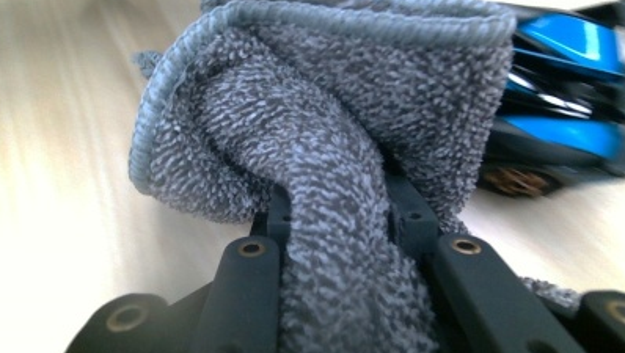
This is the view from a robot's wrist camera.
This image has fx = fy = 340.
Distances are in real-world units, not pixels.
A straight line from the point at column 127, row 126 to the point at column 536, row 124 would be 6.0 inches long.
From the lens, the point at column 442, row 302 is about 2.6 inches away.
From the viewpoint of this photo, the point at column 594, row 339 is 2.2 inches away.
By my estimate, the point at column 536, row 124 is 4.2 inches from the camera.
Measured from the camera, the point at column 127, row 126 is 5.7 inches away.
